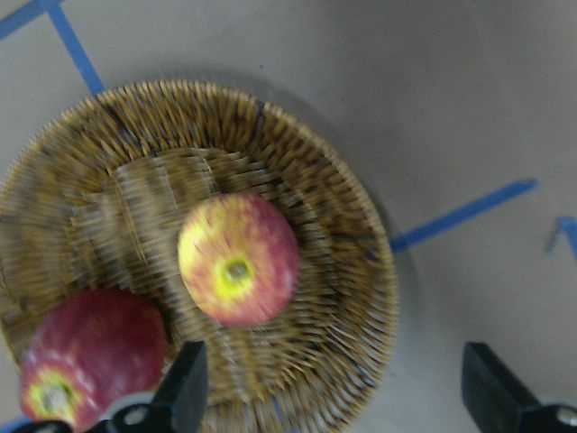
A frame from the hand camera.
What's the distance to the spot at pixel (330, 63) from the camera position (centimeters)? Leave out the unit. 25.4
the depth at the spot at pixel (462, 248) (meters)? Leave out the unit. 0.272
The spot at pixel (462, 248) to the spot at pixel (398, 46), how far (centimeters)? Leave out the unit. 13.4
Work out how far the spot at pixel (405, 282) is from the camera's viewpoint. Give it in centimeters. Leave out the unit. 27.7
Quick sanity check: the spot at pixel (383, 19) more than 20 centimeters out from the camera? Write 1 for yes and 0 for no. 1
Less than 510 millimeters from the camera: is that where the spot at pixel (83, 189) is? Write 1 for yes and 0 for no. 1
